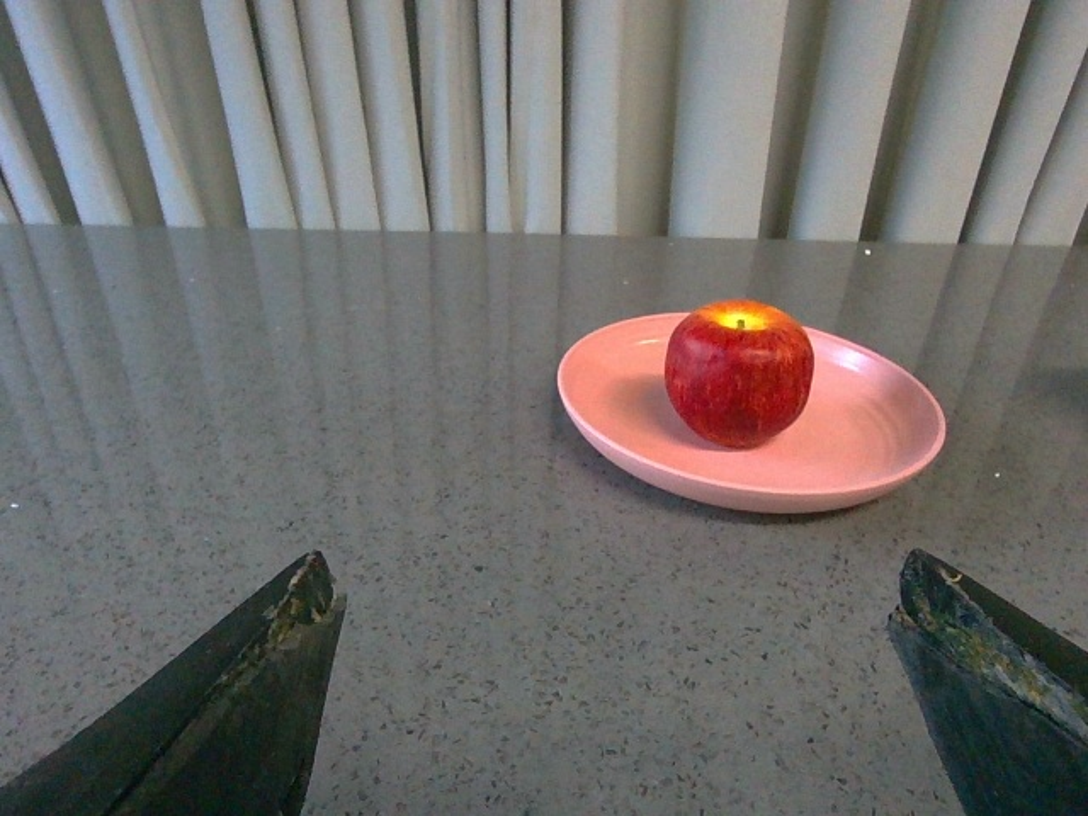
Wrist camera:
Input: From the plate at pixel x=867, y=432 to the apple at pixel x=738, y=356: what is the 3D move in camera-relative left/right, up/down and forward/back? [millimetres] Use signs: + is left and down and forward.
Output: +82, -36, -47
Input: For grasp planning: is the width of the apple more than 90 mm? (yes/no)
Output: No
